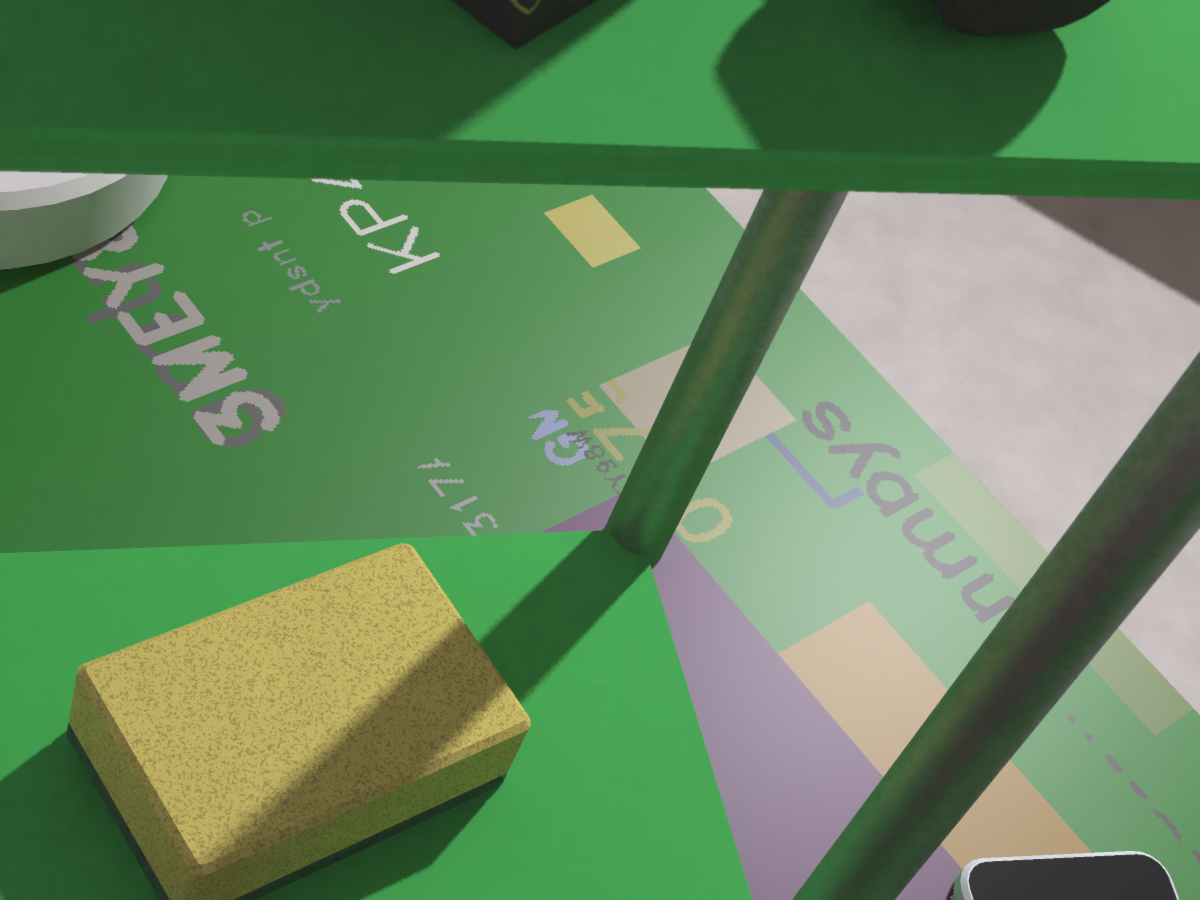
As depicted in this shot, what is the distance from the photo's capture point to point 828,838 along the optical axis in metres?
0.643

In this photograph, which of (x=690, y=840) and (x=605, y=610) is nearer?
(x=690, y=840)

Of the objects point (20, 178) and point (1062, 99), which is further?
point (20, 178)

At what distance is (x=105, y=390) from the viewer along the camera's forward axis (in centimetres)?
67.2

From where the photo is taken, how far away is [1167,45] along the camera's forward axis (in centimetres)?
36.5

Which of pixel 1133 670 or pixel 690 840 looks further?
pixel 1133 670

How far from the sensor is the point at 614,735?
63.5 cm

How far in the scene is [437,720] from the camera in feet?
1.906

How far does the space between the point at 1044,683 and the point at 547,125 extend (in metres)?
0.210

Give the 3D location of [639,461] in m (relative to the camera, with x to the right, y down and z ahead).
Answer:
(0.012, 0.004, 0.658)

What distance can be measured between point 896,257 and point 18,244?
1456mm

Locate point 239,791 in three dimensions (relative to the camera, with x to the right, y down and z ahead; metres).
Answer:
(-0.092, 0.087, 0.551)

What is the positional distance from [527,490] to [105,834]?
0.186 meters

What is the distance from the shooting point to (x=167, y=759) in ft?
1.809

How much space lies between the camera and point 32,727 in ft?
1.917

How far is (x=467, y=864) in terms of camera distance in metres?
0.595

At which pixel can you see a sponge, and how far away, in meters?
(294, 729), 0.567 meters

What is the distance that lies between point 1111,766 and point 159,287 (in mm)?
344
